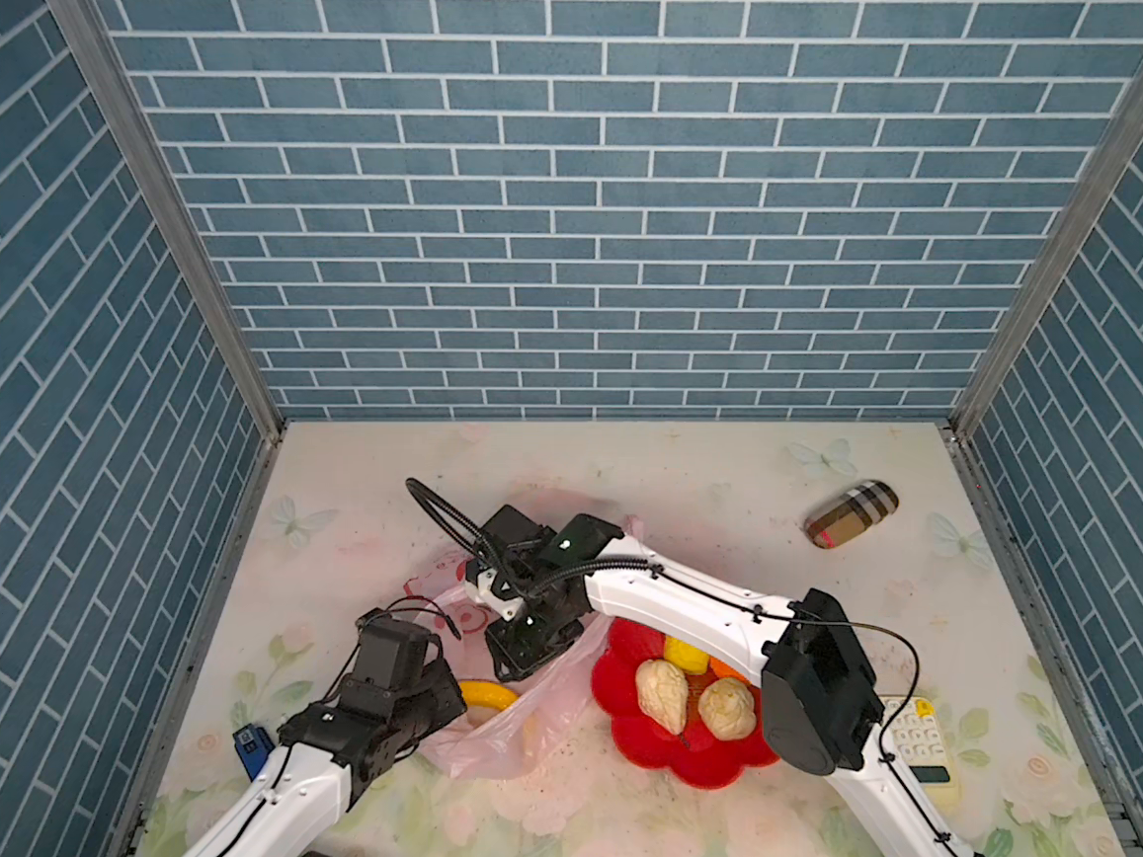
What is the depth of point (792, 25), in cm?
80.4
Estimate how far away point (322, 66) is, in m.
0.837
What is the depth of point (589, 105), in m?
0.869
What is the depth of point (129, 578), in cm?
89.0
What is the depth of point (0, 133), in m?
0.689
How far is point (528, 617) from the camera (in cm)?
75.7
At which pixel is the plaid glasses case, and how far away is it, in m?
(868, 502), 1.092 m
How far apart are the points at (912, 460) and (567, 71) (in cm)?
80.4
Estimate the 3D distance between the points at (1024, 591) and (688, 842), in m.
0.634
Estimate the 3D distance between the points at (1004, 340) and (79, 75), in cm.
126.6
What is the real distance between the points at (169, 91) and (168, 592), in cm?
62.4
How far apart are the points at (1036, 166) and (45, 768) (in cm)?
134.8
